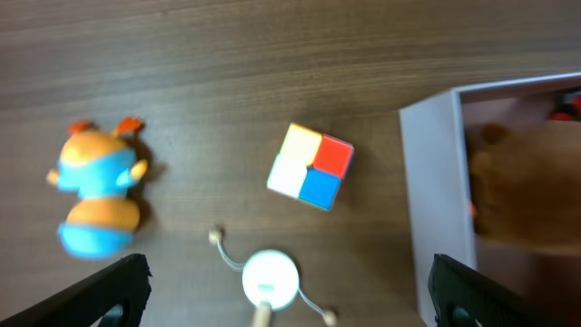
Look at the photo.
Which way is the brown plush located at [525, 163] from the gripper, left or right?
Pretty sure it's right.
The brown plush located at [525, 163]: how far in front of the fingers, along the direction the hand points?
Around 4.1 in to go.
